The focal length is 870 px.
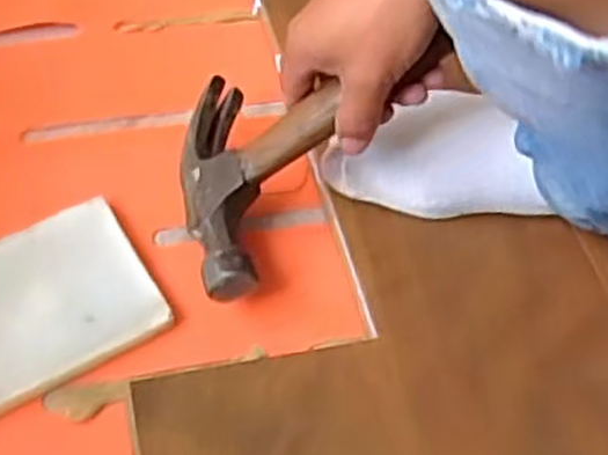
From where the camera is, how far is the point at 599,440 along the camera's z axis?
1.734 feet

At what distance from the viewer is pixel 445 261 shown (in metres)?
0.577

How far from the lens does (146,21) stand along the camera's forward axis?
0.668m

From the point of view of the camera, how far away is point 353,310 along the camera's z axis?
1.876 feet

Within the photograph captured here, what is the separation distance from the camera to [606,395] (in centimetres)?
54.2

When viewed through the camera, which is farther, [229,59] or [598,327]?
[229,59]

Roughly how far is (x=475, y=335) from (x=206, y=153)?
0.201 m

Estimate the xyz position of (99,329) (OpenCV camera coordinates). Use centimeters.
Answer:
(-12.4, 6.2, 52.0)

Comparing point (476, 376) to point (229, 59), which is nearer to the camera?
point (476, 376)

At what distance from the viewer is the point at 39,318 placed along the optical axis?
51.4cm

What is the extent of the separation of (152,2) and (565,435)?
42.7 cm

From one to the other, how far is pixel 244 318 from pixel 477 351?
0.461 ft

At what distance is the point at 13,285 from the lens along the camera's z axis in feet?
1.707

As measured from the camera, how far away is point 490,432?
51.7 centimetres

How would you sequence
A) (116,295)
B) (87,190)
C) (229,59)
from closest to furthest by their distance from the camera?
(116,295)
(87,190)
(229,59)

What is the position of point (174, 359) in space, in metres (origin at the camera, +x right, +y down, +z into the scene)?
(-0.079, 0.079, 0.527)

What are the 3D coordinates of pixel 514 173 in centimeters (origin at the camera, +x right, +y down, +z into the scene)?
(12.8, -3.4, 55.4)

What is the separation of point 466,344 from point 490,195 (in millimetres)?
97

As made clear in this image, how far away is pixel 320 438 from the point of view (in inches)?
19.50

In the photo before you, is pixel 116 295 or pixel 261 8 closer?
pixel 116 295

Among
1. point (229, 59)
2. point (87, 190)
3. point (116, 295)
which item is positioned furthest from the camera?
point (229, 59)

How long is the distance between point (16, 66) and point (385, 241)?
30.3 cm

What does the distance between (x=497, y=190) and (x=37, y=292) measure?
29.4cm
